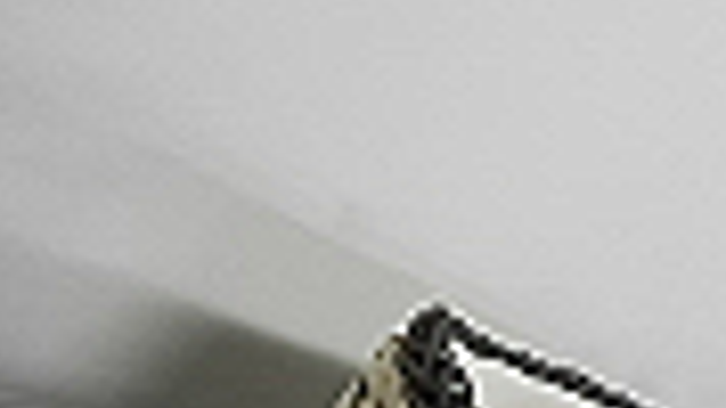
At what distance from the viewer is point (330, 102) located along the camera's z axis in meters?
0.349

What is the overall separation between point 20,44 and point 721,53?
1.091 ft

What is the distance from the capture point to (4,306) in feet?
1.176

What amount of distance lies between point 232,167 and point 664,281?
0.938 ft

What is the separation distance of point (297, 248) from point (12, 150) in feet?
0.424

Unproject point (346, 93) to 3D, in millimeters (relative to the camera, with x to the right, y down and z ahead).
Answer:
(-6, -50, 350)

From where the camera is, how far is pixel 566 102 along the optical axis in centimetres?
37.8

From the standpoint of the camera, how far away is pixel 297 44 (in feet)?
1.094

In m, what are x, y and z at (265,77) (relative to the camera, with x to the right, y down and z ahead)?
(-0.041, -0.054, 0.337)

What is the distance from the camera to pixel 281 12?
0.326 meters

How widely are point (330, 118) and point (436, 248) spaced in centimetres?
9.8

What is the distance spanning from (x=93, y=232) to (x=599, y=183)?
0.860 ft

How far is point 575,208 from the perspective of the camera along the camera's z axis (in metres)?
0.413

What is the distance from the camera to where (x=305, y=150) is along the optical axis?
359 mm

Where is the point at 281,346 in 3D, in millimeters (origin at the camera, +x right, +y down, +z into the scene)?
(-44, 79, 410)

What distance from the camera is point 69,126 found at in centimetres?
32.9

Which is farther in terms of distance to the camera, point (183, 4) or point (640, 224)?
point (640, 224)

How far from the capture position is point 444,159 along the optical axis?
378 mm

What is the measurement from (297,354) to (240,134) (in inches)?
5.31
